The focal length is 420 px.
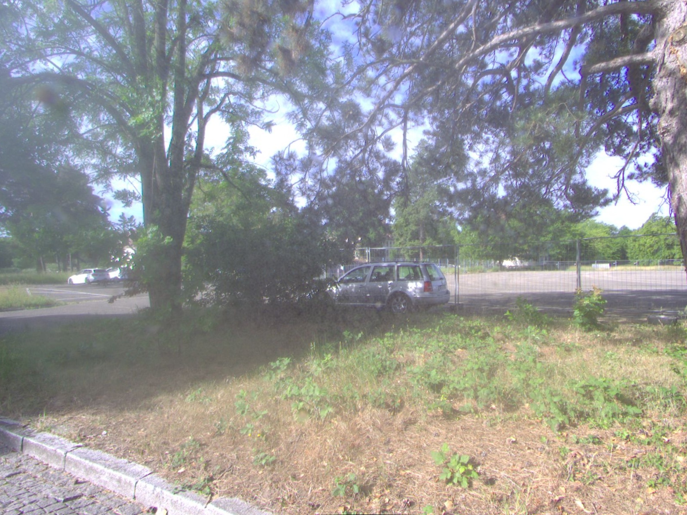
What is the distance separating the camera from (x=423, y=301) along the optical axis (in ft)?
35.9

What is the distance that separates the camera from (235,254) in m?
8.99

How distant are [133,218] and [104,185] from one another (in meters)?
4.62

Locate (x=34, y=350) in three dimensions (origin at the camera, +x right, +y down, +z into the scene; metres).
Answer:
(-4.62, 1.34, 6.56)

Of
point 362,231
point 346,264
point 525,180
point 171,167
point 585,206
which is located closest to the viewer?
point 171,167

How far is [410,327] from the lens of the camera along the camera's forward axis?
798 cm

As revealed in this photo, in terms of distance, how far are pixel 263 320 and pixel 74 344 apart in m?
3.41

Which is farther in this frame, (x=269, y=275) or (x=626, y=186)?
(x=626, y=186)

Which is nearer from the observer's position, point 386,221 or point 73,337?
point 73,337

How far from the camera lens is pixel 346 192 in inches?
333

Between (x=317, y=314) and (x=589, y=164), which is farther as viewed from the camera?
(x=589, y=164)

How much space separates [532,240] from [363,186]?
5.97m

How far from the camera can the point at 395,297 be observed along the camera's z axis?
1137cm

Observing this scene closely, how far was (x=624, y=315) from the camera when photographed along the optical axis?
36.1ft

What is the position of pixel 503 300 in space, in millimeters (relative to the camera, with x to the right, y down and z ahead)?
(6260, 1603, 16201)

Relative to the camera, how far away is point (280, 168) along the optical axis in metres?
8.14

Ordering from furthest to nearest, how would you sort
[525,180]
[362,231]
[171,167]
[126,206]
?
[525,180] → [362,231] → [171,167] → [126,206]

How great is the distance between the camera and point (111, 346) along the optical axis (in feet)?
21.4

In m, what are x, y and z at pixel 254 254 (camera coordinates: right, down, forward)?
(-1.81, -0.06, 8.78)

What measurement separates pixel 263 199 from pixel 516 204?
267 inches

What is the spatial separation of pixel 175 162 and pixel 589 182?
10377mm

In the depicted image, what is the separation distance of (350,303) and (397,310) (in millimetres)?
1362

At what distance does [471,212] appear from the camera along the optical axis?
39.4 ft
